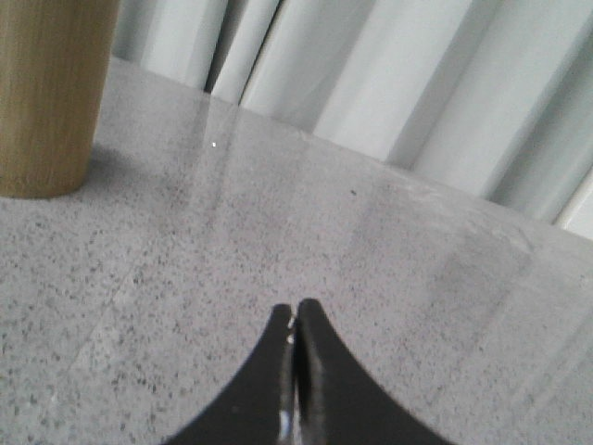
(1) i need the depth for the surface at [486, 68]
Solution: Approximately 66.4 centimeters.
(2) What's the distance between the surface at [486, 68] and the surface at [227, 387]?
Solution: Approximately 69.7 centimeters.
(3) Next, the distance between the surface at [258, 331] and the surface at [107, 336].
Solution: Approximately 7.7 centimeters.
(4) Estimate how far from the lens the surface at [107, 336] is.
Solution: Approximately 20.5 centimeters.
